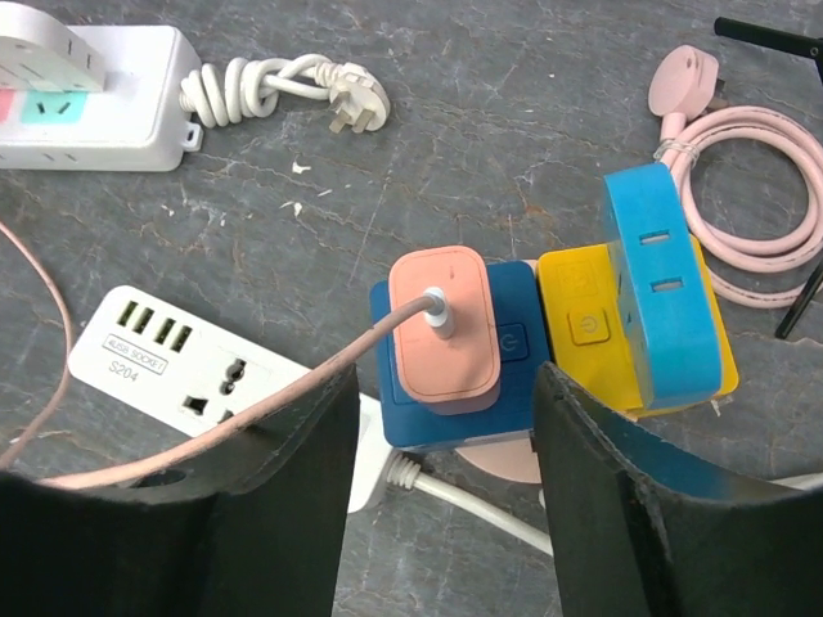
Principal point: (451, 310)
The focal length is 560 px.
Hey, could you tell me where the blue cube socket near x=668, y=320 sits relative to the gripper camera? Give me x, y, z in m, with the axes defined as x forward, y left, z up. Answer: (0.132, -0.052, -0.002)
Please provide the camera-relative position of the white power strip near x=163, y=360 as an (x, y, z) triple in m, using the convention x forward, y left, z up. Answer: (0.255, 0.132, -0.023)
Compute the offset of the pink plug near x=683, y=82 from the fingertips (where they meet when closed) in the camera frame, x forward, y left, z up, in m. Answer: (0.133, -0.120, 0.133)
